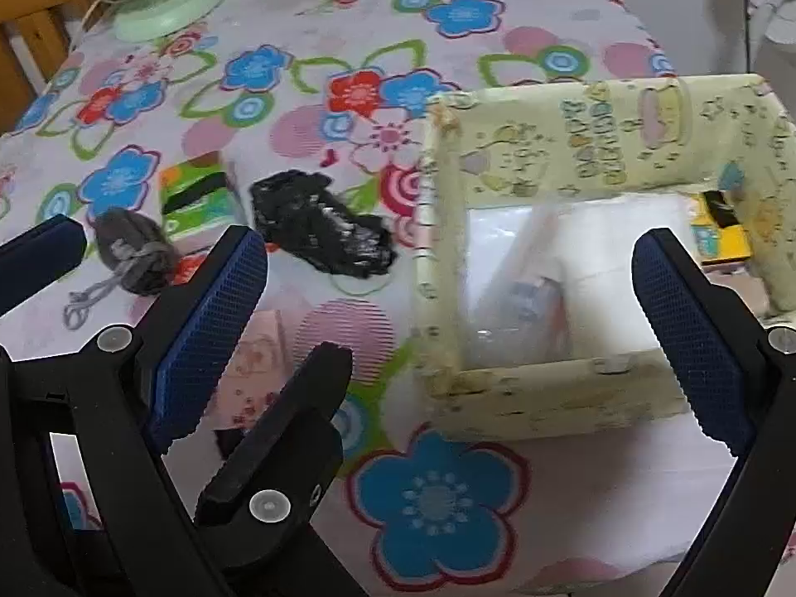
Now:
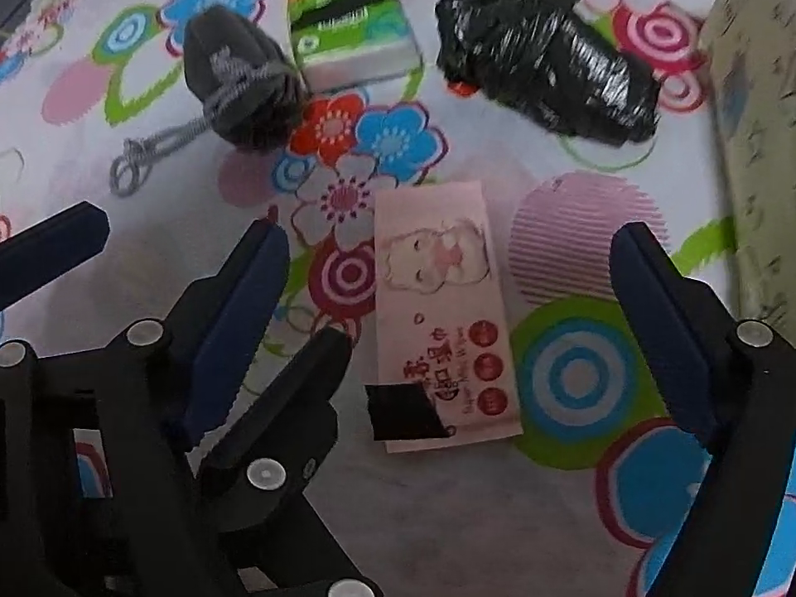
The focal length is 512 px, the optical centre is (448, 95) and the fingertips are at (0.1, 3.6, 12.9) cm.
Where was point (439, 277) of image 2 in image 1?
[249, 368]
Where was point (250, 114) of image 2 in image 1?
[139, 279]
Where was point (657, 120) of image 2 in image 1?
[388, 260]
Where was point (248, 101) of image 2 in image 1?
[136, 271]
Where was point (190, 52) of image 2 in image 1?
[98, 239]
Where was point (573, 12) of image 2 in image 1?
[327, 192]
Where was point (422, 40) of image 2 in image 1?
[247, 211]
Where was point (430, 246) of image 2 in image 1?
[245, 351]
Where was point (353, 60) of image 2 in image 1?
[200, 234]
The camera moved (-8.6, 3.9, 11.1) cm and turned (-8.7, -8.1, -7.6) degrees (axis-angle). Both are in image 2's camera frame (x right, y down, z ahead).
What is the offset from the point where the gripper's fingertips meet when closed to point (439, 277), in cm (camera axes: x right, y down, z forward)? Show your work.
Match in image 1: (249, 368)
Lens distortion: too large to triangulate
Depth by eye ≈ 15.6 cm
Right of the camera ≈ -0.3 cm
Down from the camera ≈ 5.8 cm
From the fingertips = (right, down, depth) - fingertips = (-0.3, 5.8, 15.6) - (0.1, 3.6, 12.9) = (-0.4, 2.2, 2.7) cm
Would closing now pinch that exact spot? no
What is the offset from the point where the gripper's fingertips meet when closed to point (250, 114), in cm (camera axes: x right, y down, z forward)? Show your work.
Match in image 1: (139, 279)
Lens distortion: too large to triangulate
Depth by eye ≈ 18.8 cm
Right of the camera ≈ -7.7 cm
Down from the camera ≈ 0.7 cm
From the fingertips = (right, down, depth) - fingertips = (-7.7, 0.7, 18.8) - (0.1, 3.6, 12.9) = (-7.8, -2.9, 5.9) cm
Would closing now pinch that exact spot? no
